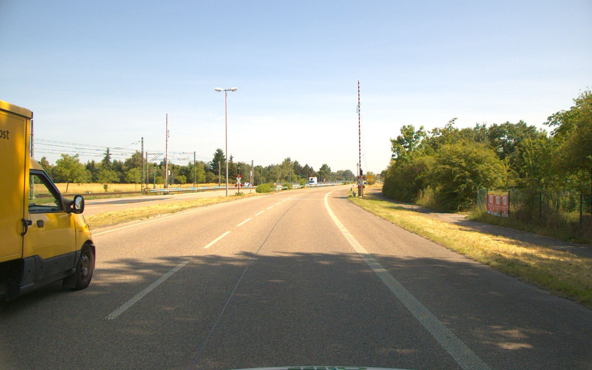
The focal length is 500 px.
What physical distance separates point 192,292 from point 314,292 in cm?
169

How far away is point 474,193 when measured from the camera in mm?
33546

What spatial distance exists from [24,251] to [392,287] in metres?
4.79

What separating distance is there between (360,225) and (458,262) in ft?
27.6

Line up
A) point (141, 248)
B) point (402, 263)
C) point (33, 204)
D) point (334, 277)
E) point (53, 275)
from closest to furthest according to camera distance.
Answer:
point (33, 204), point (53, 275), point (334, 277), point (402, 263), point (141, 248)

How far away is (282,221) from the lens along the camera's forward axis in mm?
19260

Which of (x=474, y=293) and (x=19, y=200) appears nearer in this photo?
(x=19, y=200)

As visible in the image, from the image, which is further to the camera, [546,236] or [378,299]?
[546,236]

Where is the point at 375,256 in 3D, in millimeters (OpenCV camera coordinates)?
(1579, 1497, 10565)

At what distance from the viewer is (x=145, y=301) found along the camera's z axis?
6.37m

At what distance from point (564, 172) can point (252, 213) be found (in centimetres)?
1524

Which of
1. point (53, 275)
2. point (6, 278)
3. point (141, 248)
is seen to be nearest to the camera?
point (6, 278)

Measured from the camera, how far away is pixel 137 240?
12.8m

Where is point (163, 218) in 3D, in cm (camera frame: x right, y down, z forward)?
(-560, 142, 2034)

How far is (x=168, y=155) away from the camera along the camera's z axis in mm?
64115

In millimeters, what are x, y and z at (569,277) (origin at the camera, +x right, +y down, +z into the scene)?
(4322, 1469, 8023)

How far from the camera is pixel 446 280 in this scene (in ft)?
26.0

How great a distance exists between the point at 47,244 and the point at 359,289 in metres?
4.11

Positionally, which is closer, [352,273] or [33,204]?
[33,204]

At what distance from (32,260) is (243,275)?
3.44 metres

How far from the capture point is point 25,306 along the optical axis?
6080 mm

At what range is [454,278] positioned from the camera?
8.19 metres

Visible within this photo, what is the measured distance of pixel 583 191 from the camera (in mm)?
18001
